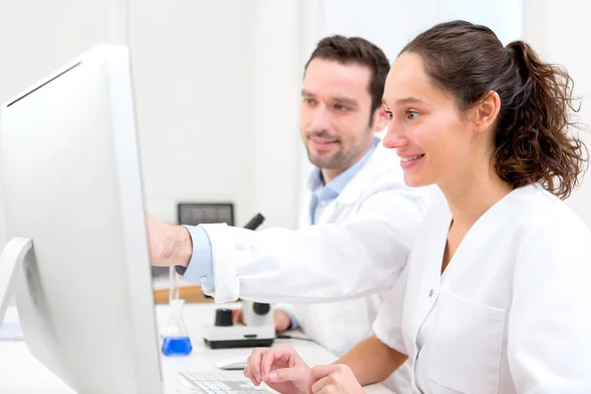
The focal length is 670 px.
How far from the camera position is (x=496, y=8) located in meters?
2.14

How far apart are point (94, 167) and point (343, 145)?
4.77ft

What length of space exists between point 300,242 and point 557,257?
532 millimetres

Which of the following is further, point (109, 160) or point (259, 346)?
point (259, 346)

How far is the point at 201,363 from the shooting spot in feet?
4.87

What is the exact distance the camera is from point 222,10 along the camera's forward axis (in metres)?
3.61

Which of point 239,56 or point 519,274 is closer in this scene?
point 519,274

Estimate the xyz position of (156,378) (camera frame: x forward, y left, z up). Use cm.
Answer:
(64, 13, -17)

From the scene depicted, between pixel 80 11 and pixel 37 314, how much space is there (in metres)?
2.74

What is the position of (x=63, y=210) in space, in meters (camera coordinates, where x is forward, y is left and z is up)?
(0.73, 0.25, -0.01)

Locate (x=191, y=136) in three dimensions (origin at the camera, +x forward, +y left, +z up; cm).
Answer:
(357, 56, 32)

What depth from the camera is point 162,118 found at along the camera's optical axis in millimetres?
3498

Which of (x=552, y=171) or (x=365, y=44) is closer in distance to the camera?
(x=552, y=171)

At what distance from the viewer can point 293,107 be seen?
137 inches

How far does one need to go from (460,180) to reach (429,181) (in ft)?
0.18

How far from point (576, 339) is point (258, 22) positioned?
2.96 metres

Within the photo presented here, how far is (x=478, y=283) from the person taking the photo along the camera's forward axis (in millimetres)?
1172

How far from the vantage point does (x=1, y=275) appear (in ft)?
2.69

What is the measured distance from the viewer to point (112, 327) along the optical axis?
2.19 ft

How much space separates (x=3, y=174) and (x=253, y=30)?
2825 mm

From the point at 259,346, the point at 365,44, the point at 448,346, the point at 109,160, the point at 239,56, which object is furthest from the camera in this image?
the point at 239,56

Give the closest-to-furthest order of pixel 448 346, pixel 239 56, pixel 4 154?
pixel 4 154 < pixel 448 346 < pixel 239 56

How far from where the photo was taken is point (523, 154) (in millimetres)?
1208
